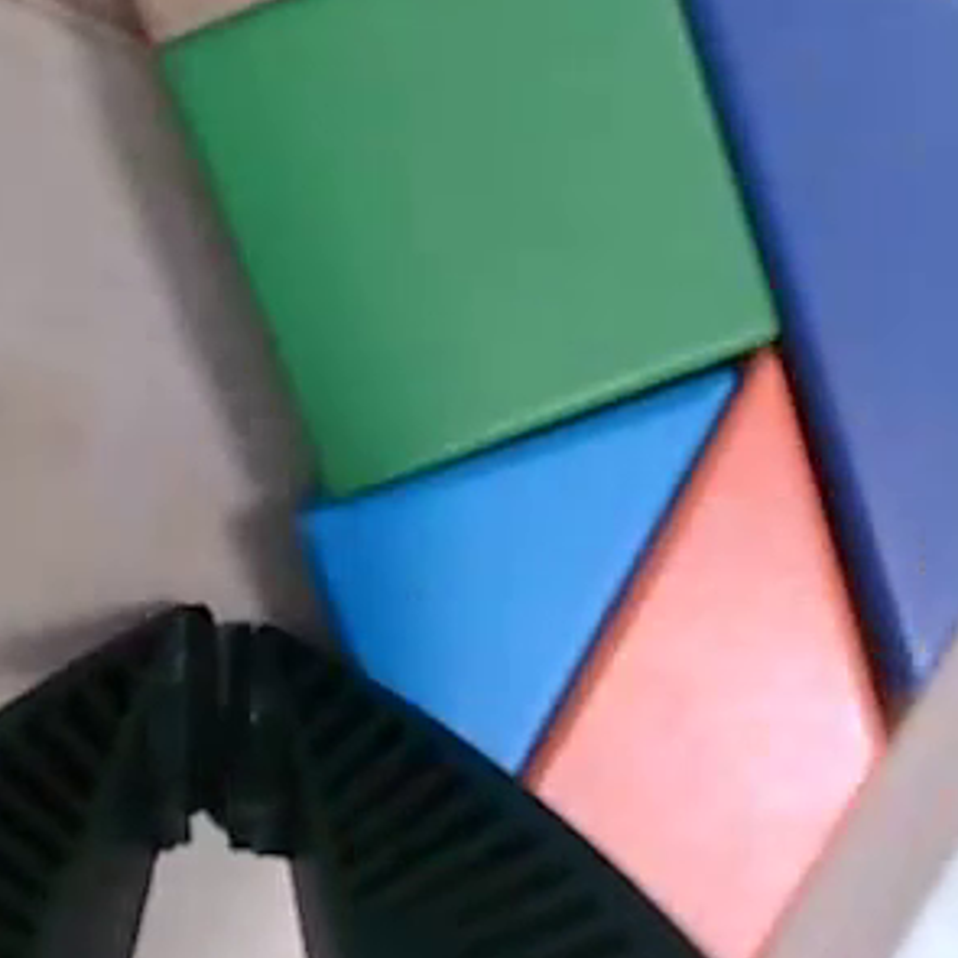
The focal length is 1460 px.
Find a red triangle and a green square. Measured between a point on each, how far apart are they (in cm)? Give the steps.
Red triangle: pixel (716, 738), depth ≈ 11.1 cm
Green square: pixel (462, 154), depth ≈ 10.1 cm
Offset in the image plane ≈ 4.7 cm
Depth offset = 11.1 − 10.1 = 1.0 cm
Distance = √(offset in the image plane² + depth offset²) = √(4.7² + 1.0²) = 4.8 cm
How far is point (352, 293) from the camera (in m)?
0.104
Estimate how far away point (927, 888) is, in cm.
11.5
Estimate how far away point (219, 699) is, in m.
0.116
